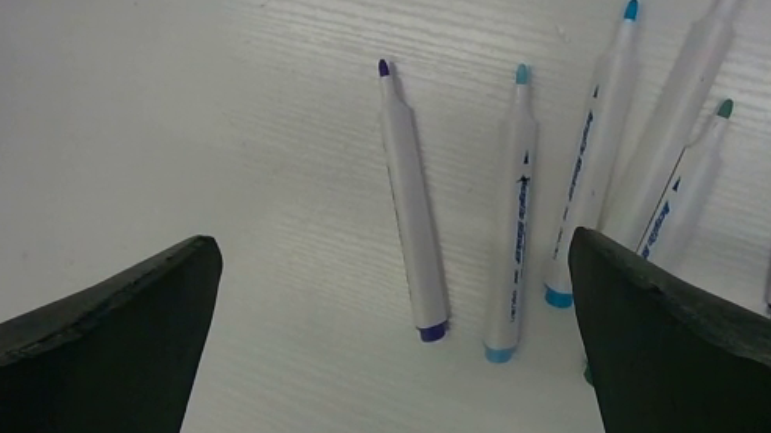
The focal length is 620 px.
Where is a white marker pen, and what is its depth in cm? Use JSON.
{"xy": [502, 318], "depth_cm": 23.4}
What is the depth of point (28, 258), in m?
0.315
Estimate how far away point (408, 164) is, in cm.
24.1
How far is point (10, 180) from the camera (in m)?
0.314
